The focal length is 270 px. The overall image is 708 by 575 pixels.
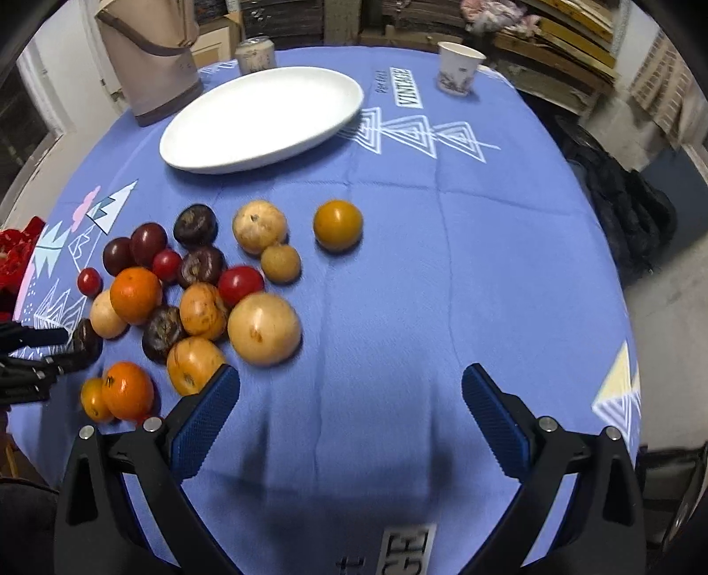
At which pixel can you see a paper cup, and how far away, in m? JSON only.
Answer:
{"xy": [458, 69], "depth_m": 0.279}

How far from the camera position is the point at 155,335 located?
0.525ft

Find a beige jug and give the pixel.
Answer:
(146, 62)

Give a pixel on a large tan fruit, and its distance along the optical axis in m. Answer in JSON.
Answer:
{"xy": [264, 328], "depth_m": 0.147}

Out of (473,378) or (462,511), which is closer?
(473,378)

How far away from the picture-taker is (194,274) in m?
0.181

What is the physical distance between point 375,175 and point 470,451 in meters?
0.243

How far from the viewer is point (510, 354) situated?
17.0cm

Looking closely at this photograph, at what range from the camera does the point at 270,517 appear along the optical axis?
126 mm

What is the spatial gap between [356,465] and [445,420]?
6.4 cm

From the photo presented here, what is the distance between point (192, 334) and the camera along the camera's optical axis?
0.154 m

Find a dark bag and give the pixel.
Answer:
(620, 212)

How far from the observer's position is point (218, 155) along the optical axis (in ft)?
0.832

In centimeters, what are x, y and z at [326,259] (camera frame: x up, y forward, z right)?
(2.4, 20.4, -1.7)

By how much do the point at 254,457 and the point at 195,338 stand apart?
8.6 cm

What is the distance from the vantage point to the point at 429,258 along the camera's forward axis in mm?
203

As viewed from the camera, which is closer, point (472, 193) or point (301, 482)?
point (301, 482)

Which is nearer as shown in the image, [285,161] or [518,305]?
[518,305]

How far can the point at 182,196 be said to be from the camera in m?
0.239

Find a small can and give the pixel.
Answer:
(255, 53)

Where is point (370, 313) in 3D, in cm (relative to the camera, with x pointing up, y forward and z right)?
(-1.5, 18.6, 1.4)

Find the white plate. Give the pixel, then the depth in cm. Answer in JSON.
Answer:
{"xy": [213, 153], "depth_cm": 25.6}

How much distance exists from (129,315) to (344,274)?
171 mm
